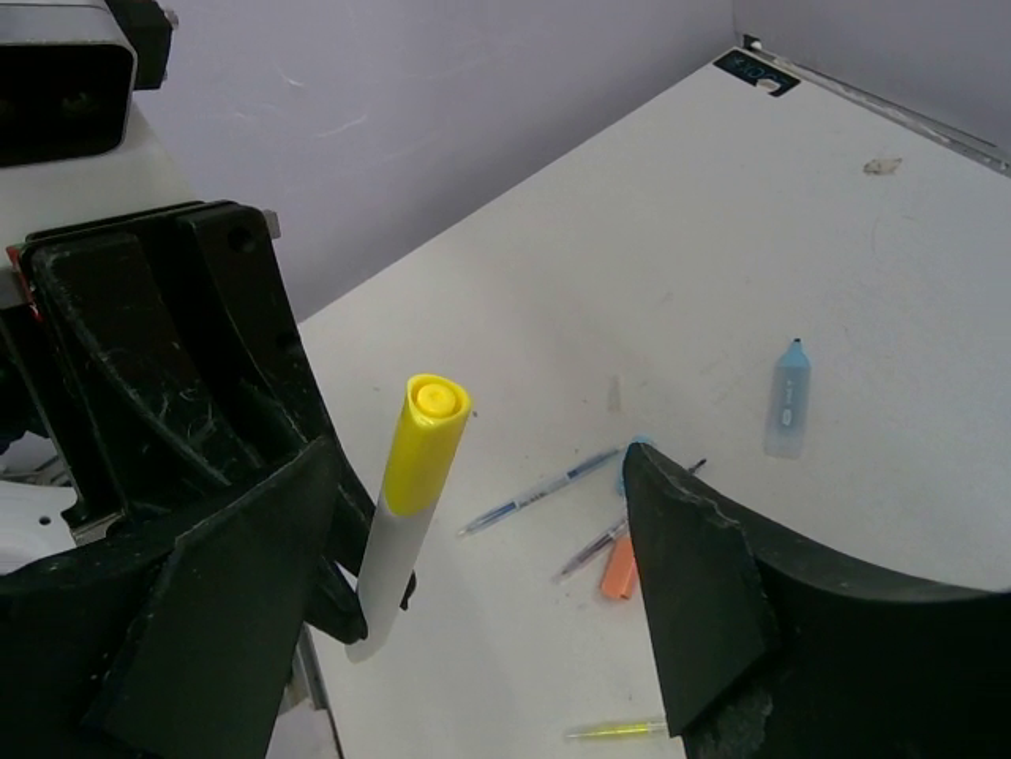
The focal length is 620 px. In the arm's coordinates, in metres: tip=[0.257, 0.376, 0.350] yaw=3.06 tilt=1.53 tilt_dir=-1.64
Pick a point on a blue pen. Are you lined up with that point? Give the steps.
Blue pen: at (594, 462)
Spot straight below the gripper: (657, 704)
Offset right in the picture ≈ -0.027 m
Offset up in the picture ≈ 0.178 m
Picture right, in the arm's axes = (cos(yaw), sin(yaw)) = (cos(3.06), sin(3.06)) = (-0.997, 0.082)
Picture up, in the arm's axes = (-sin(yaw), cos(yaw)) = (-0.082, -0.997)
Move = offset right × picture right + offset up × picture up = -0.027 × (-0.997, 0.082) + 0.178 × (-0.082, -0.997) = (0.012, -0.180) m
Goal = tip + move = (0.257, 0.376) + (0.012, -0.180) = (0.269, 0.196) m
Length of the move = √(0.012² + (-0.180)²) = 0.180 m
Lined up (within 0.02 m)? 0.180 ≥ 0.02, so no
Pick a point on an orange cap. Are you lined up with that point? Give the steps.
Orange cap: at (620, 581)
Spot straight below the gripper: (657, 704)
Offset right in the picture ≈ -0.014 m
Offset up in the picture ≈ 0.076 m
Picture right, in the arm's axes = (cos(yaw), sin(yaw)) = (cos(3.06), sin(3.06)) = (-0.997, 0.082)
Picture up, in the arm's axes = (-sin(yaw), cos(yaw)) = (-0.082, -0.997)
Move = offset right × picture right + offset up × picture up = -0.014 × (-0.997, 0.082) + 0.076 × (-0.082, -0.997) = (0.008, -0.077) m
Goal = tip + move = (0.257, 0.376) + (0.008, -0.077) = (0.265, 0.299) m
Length of the move = √(0.008² + (-0.077)²) = 0.077 m
Lined up (within 0.02 m)? 0.077 ≥ 0.02, so no
